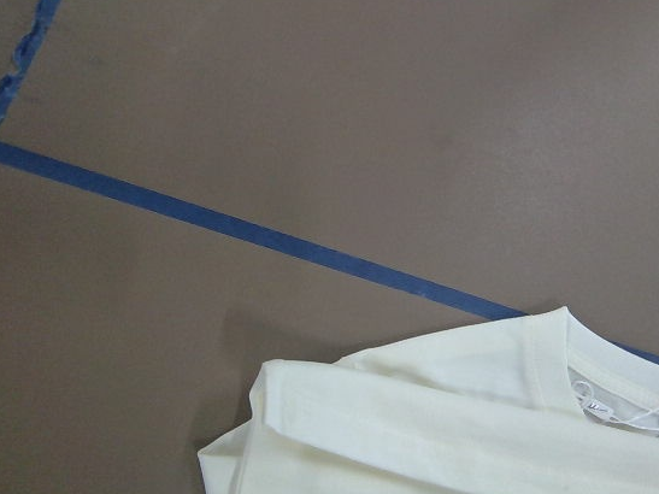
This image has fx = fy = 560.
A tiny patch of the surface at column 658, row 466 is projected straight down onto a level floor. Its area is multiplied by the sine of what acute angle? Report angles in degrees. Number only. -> 85
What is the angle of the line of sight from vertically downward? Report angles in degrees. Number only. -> 13
